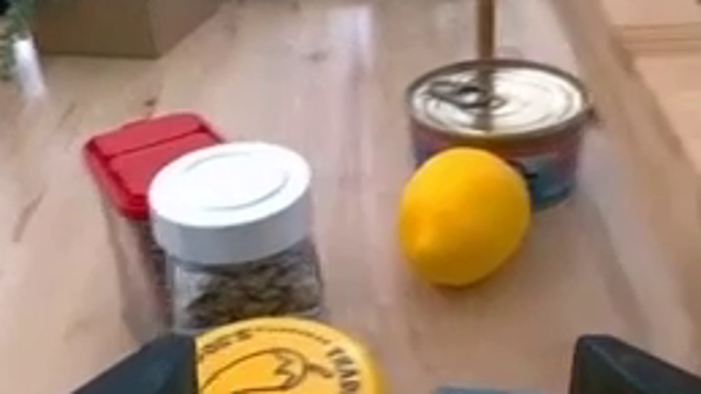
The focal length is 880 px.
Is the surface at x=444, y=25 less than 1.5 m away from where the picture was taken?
Yes.
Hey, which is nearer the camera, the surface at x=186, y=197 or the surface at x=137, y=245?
The surface at x=186, y=197.
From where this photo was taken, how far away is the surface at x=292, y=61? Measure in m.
Roughly 0.589 m.
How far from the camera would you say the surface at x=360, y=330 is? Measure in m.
Roughly 0.347 m.
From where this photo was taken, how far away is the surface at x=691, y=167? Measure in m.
Roughly 0.108 m.
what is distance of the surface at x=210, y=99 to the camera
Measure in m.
Roughly 0.547 m.
